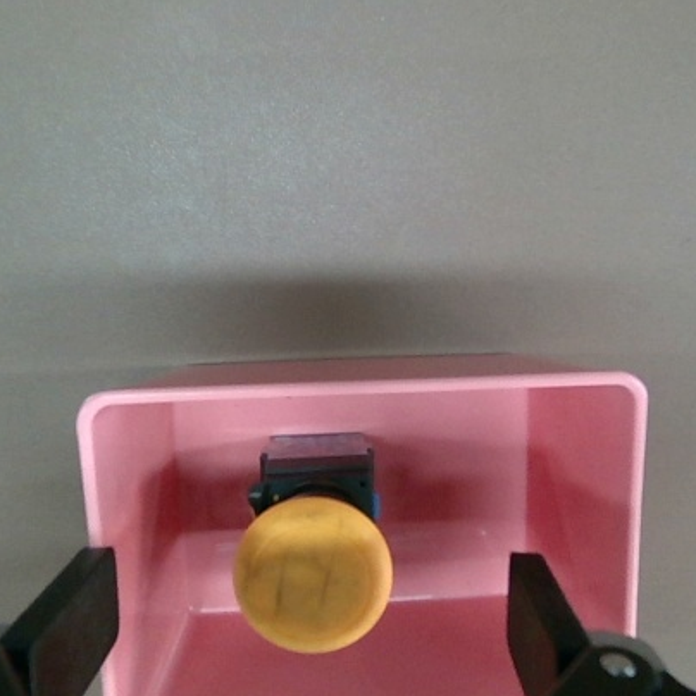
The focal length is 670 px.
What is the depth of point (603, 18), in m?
0.232
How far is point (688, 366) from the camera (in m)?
0.252
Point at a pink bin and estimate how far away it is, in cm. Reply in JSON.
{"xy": [509, 453], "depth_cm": 24.8}
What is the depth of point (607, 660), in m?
0.105
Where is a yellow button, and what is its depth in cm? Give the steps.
Location: (314, 564)
Opposite edges: (235, 574), (391, 574)
Apparent size = 391 - 235 = 156 px
Physical size ≈ 3.7 cm
Distance from the camera = focal length · physical size / apparent size = 670 · 3.7 / 156 = 15.9 cm
